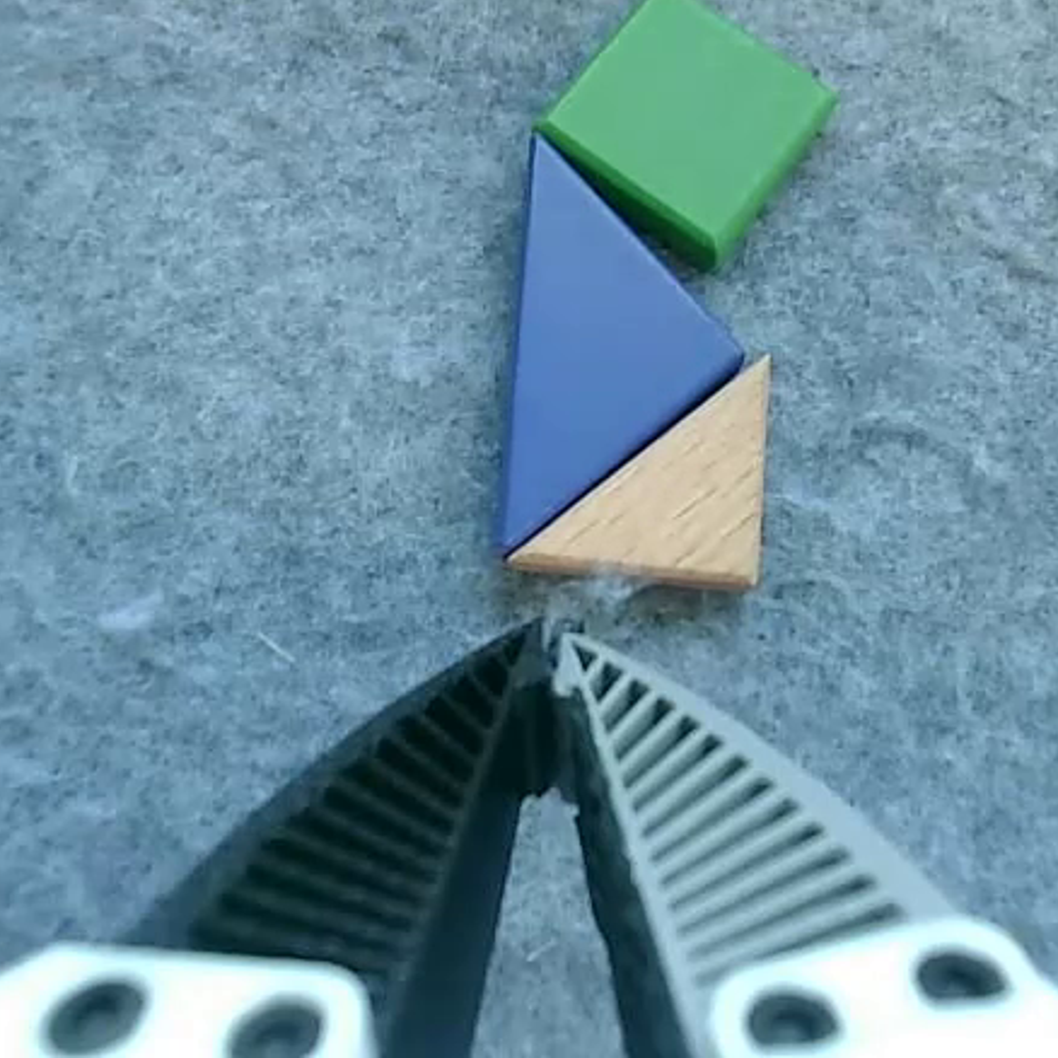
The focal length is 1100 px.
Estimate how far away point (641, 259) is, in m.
0.155
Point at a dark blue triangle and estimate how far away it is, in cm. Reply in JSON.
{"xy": [597, 361], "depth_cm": 15.1}
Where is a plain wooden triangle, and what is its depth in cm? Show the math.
Pixel: (679, 515)
Endpoints: (634, 456), (739, 589)
Span in the image = √((739 - 634)² + (589 - 456)²) = 169 px
True span ≈ 2.2 cm
Distance = focal length · true span / span in the image = 1100 · 2.2 / 169 = 14.3 cm
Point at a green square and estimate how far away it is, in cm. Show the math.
Pixel: (689, 117)
Endpoints: (598, 56), (776, 188)
Span in the image = √((776 - 598)² + (188 - 56)²) = 222 px
True span ≈ 3.2 cm
Distance = focal length · true span / span in the image = 1100 · 3.2 / 222 = 15.9 cm
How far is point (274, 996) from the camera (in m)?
0.072
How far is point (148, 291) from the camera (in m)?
0.152
